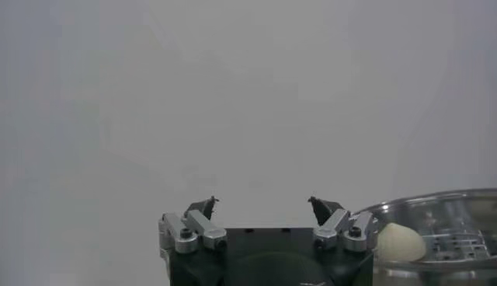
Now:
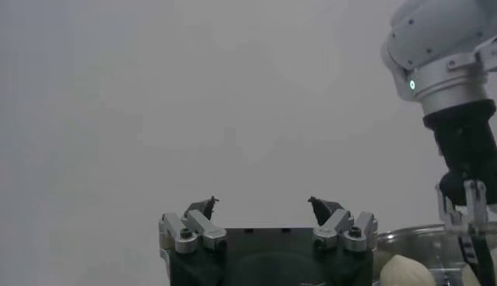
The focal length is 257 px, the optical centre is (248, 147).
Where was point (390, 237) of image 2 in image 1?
[385, 208]
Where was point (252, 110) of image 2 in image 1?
[251, 90]
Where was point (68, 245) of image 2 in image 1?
[78, 225]
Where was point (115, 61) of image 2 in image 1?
[113, 44]
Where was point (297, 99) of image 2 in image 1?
[294, 77]
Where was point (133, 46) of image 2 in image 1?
[130, 28]
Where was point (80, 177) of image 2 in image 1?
[85, 160]
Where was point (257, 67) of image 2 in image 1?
[254, 46]
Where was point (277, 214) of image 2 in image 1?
[277, 191]
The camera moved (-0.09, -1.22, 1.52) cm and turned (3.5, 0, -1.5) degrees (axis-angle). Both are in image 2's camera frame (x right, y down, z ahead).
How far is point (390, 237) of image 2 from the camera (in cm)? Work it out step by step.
Match in image 1: (385, 208)
Lens distortion: small
With the camera's turn undone = (385, 208) rotated by (-3.5, 0, 1.5) degrees = (385, 229)
Disparity in y = 229 - 237 = -8 px, too small to triangulate
Estimated depth ≈ 45.8 cm
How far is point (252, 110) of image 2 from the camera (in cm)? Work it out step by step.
Match in image 1: (251, 90)
Lens distortion: small
With the camera's turn undone = (251, 90) rotated by (-3.5, 0, 1.5) degrees = (252, 106)
Disparity in y = 106 - 110 = -4 px, too small to triangulate
Estimated depth ≈ 63.5 cm
